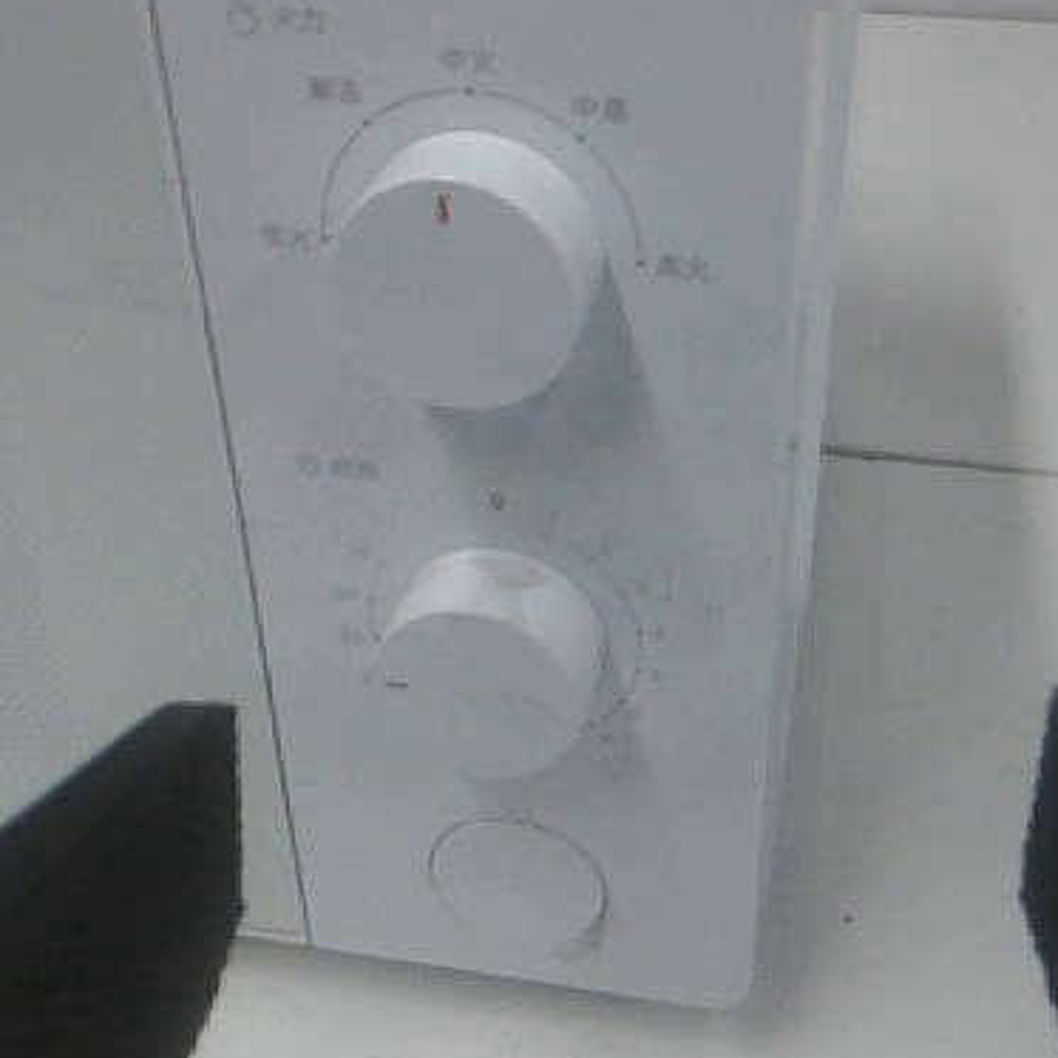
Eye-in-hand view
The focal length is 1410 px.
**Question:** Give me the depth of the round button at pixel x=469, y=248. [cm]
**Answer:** Around 19.2 cm.

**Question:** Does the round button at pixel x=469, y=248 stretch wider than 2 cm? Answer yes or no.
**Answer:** yes

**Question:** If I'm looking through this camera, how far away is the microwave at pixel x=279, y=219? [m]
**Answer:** The camera is 0.214 m from the microwave at pixel x=279, y=219.

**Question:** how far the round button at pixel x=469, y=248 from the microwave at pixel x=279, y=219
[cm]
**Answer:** Looks like 3.9 cm.

